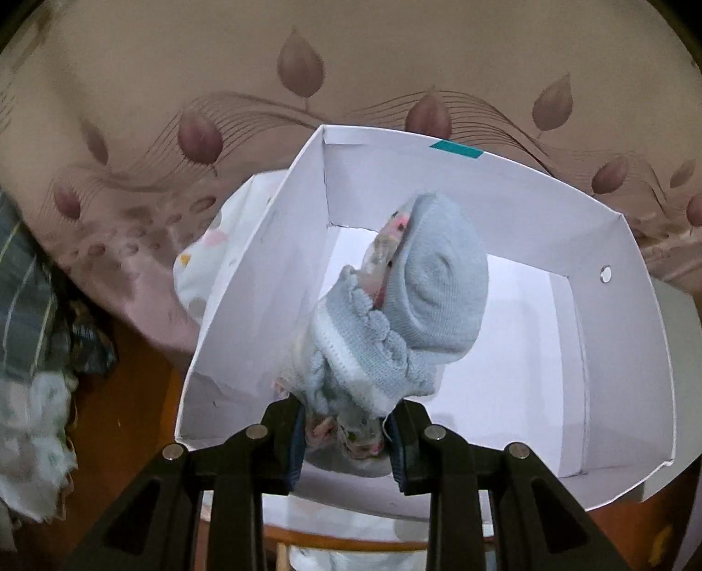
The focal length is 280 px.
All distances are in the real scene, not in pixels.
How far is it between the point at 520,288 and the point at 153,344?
0.616m

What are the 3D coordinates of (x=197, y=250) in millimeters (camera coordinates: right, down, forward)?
(-220, -52, 362)

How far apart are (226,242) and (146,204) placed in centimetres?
15.9

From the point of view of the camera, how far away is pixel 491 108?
0.823 ft

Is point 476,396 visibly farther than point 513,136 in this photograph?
No

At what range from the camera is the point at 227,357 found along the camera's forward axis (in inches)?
4.80

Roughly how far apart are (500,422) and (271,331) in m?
0.188

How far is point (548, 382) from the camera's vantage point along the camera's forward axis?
0.198 metres

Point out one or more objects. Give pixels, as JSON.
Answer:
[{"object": "leaf-print sheet", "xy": [165, 76]}, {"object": "white box", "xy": [625, 291]}]

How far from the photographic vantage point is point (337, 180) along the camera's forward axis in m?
0.228

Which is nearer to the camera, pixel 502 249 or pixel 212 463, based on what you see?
pixel 212 463

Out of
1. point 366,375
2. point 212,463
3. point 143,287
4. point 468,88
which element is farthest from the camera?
point 143,287

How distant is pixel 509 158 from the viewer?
0.309 m

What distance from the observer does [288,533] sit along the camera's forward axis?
0.136m

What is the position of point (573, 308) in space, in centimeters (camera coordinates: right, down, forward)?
(24.2, 2.1, 23.5)

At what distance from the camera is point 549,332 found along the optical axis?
0.224m

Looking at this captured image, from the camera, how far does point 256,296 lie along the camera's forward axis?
0.484 feet

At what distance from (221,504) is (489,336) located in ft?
0.766
